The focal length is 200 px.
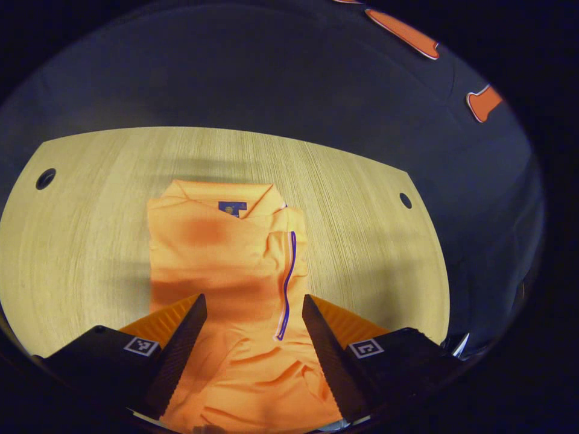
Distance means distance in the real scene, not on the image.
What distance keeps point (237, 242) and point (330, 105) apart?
306 millimetres

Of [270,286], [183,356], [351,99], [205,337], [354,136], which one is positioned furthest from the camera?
[354,136]

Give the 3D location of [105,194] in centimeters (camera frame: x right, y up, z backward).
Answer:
(-27.8, 4.4, -19.4)

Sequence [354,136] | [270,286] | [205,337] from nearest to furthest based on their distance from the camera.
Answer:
[205,337] → [270,286] → [354,136]

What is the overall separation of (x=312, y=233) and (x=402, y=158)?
41.4 centimetres

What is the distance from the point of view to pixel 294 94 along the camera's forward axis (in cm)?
26.2

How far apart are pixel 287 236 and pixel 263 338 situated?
149mm

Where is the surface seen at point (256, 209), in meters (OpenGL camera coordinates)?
(-0.044, 0.012, -0.256)

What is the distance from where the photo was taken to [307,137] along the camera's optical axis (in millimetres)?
381

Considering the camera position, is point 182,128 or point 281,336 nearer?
point 281,336

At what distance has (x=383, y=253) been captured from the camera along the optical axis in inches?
12.41

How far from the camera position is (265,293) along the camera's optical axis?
20.6 cm

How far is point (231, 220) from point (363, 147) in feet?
1.24

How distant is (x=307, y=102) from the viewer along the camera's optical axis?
28.1 centimetres

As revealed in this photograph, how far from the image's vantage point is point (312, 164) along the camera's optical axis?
14.30 inches

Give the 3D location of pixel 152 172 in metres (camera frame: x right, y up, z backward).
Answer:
(-0.215, 0.084, -0.244)

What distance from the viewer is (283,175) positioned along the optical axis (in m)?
0.32

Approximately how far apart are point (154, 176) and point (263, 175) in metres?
0.18

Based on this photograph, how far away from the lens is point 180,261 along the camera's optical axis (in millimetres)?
188

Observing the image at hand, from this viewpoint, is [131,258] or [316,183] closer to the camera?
[131,258]

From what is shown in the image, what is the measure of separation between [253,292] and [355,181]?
315 mm

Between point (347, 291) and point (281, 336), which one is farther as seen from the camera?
point (347, 291)

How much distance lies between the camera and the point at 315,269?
9.97 inches
